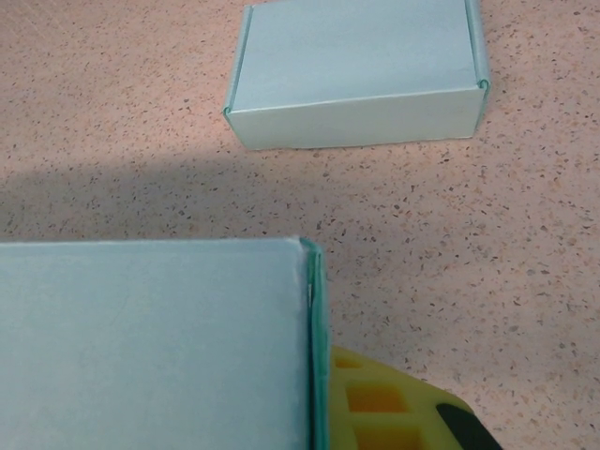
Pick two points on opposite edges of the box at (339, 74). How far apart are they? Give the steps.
True span: about 15.2 cm
Edges: (232, 74), (488, 74)
Span in the image = 488 - 232 = 256 px
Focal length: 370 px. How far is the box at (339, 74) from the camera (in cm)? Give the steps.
Depth = focal length * true span / span in the image = 370 * 15.2 / 256 = 22.0 cm
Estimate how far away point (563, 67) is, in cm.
23.1
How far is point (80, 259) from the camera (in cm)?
6.3
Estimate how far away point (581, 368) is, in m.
0.17
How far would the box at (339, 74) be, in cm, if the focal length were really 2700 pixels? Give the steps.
Depth = focal length * true span / span in the image = 2700 * 15.2 / 256 = 160.3 cm
